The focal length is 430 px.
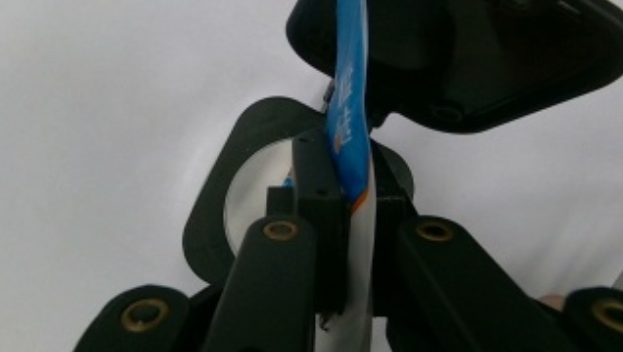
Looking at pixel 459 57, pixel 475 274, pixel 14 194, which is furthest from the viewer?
pixel 14 194

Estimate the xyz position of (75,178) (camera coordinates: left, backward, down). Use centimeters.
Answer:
(12.3, -21.5, 0.2)

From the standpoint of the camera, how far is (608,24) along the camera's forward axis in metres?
0.087

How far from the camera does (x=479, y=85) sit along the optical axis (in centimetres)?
12.2

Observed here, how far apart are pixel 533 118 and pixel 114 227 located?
25.2 cm

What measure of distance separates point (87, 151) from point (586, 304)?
220 millimetres

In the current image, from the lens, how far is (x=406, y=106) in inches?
5.80

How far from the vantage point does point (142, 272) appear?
22.5cm

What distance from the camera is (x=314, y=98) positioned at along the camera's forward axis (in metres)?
0.237

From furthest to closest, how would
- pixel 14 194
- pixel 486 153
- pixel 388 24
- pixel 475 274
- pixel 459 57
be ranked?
pixel 486 153 > pixel 14 194 > pixel 459 57 > pixel 388 24 > pixel 475 274

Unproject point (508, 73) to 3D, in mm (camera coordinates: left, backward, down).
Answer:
(-51, -113, -27)

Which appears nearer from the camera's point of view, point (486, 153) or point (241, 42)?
point (241, 42)

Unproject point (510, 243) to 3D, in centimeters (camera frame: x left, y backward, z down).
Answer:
(-12.1, -26.8, 4.1)

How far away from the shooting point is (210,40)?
22.4 cm

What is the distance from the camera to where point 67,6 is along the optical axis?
20.9cm

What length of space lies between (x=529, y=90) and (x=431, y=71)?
26 mm

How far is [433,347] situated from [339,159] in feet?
0.146

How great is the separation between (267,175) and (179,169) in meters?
0.089

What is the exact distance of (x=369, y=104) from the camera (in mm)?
151

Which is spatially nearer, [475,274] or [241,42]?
[475,274]

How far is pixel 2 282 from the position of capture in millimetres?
212

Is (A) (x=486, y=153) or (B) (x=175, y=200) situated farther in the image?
(A) (x=486, y=153)

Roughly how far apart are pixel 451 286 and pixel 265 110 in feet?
0.338
